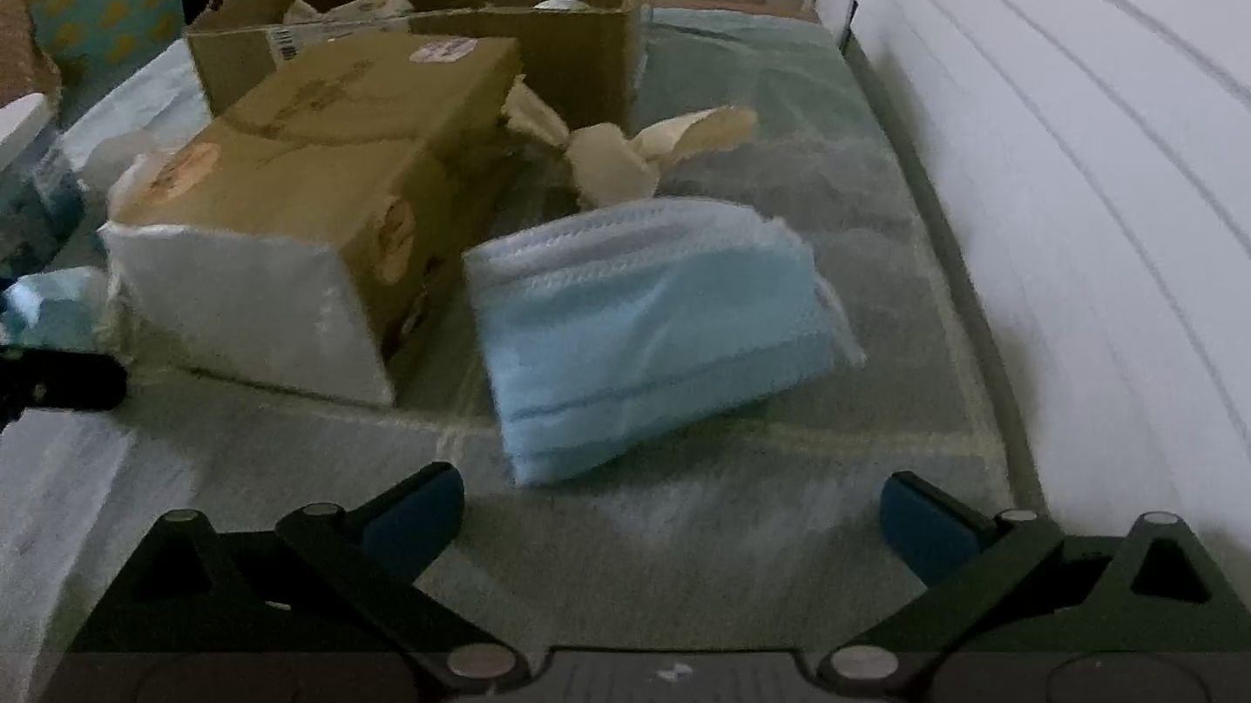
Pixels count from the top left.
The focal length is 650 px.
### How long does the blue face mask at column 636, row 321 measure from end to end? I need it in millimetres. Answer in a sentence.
I'd guess 84 mm.

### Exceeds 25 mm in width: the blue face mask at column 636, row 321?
Yes

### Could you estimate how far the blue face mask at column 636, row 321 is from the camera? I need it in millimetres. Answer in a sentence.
It's 144 mm away.

